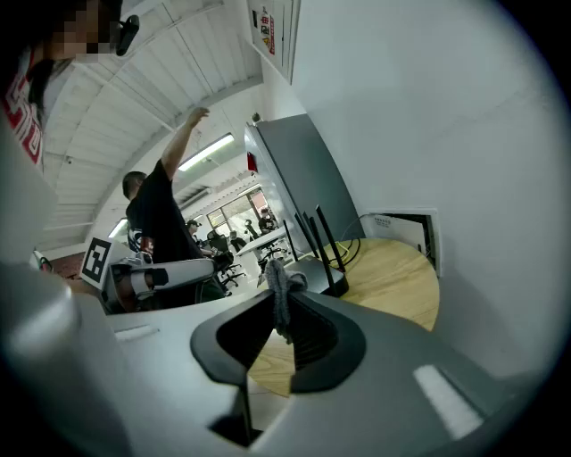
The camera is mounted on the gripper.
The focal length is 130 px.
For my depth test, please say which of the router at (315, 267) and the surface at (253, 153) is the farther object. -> the surface at (253, 153)
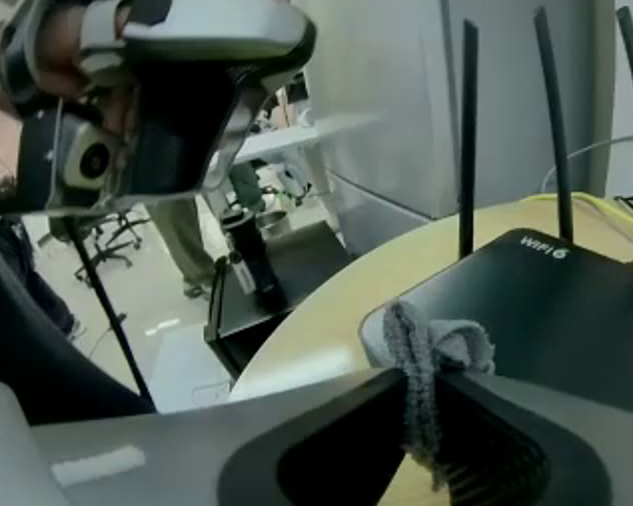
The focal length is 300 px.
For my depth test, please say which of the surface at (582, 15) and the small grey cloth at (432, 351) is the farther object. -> the surface at (582, 15)
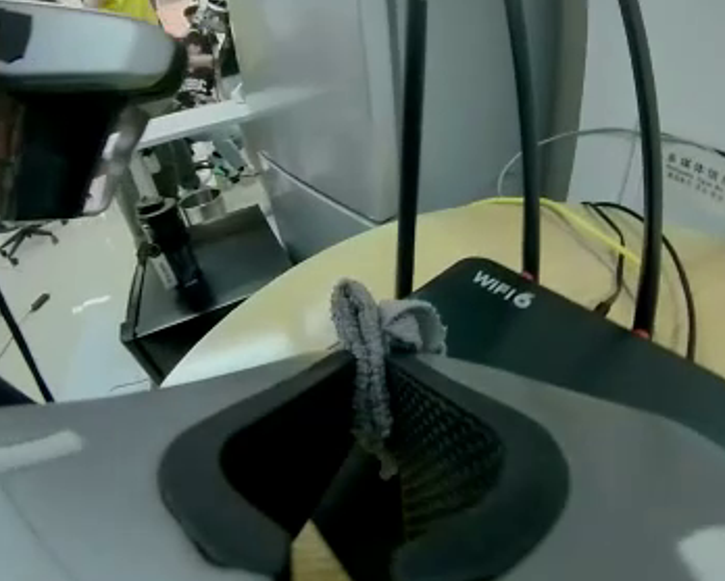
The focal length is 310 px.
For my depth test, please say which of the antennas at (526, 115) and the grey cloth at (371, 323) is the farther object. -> the antennas
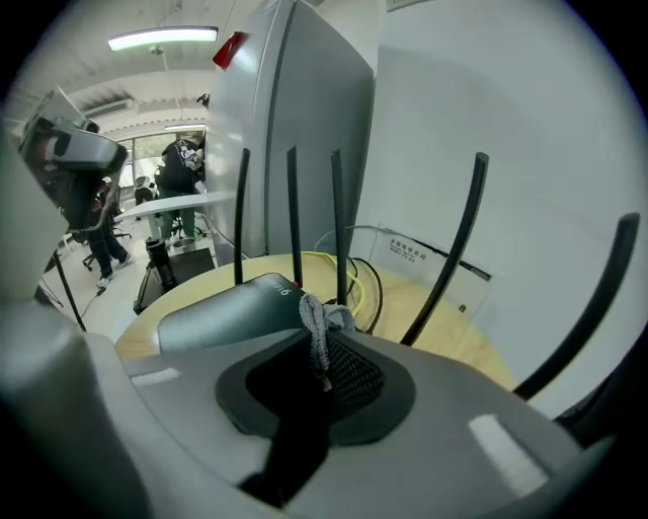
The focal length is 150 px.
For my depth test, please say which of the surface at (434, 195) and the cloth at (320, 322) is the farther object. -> the surface at (434, 195)
